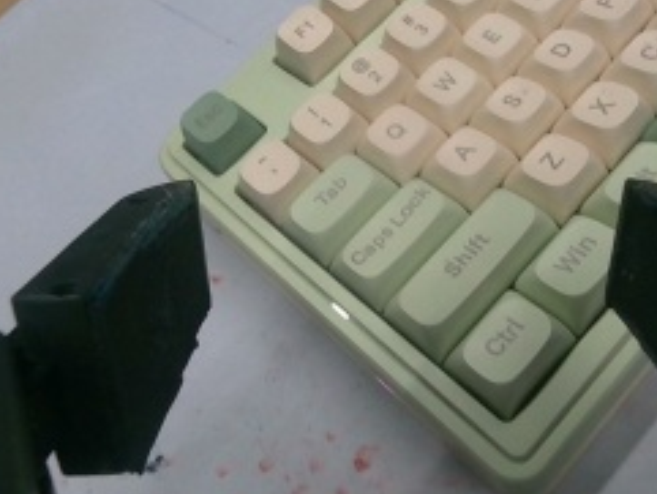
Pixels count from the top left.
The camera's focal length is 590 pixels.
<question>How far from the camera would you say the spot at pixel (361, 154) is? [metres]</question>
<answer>0.156</answer>
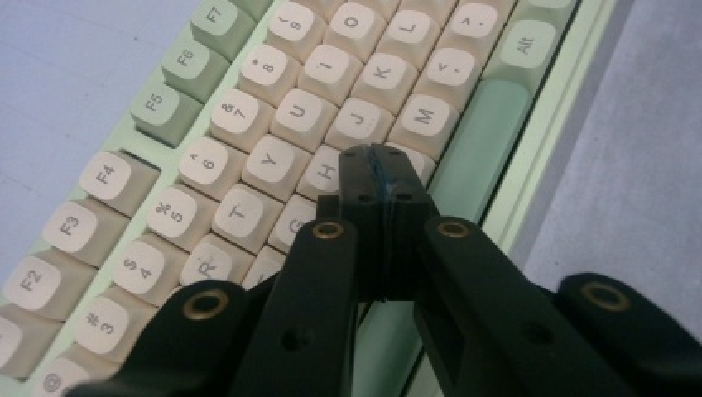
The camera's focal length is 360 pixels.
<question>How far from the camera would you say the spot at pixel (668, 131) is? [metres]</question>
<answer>0.124</answer>
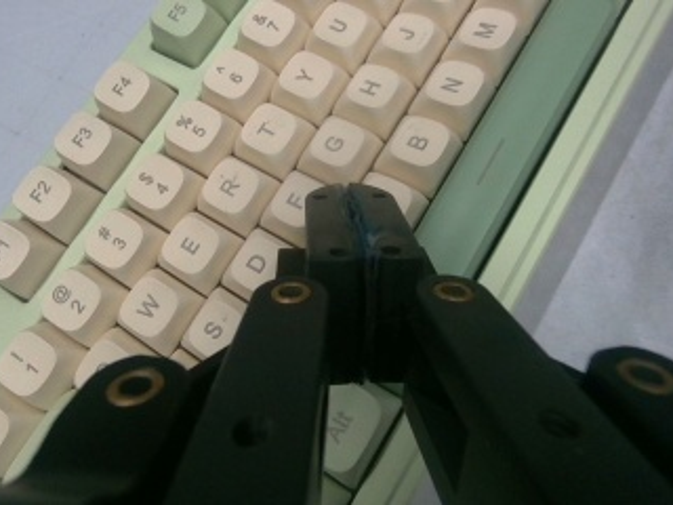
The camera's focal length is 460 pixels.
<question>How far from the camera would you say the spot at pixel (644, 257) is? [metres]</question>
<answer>0.126</answer>
